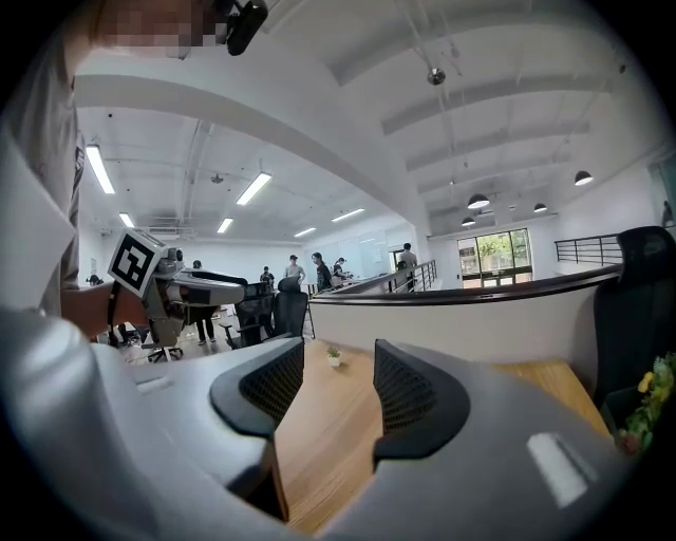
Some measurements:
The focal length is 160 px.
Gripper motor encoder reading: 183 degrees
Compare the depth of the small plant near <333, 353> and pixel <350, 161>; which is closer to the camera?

small plant near <333, 353>

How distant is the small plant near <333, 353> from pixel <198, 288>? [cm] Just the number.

62.9

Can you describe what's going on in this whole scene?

A gripper with two dark textured fingers is held over a wooden table with a tiny potted plant on it. Behind it is a bright white room with office chairs, ceiling lights and several people standing in the background. Another robotic device with a black and white square marker is visible on the left, and yellow flowers are at the right edge.

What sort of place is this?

A bright, open indoor office or lab space

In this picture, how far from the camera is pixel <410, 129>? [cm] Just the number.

248.7

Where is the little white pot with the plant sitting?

It is on the wooden table, beyond the gap between the gripper's two black-padded fingers.

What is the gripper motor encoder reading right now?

183 degrees

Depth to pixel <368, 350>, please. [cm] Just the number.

73.4

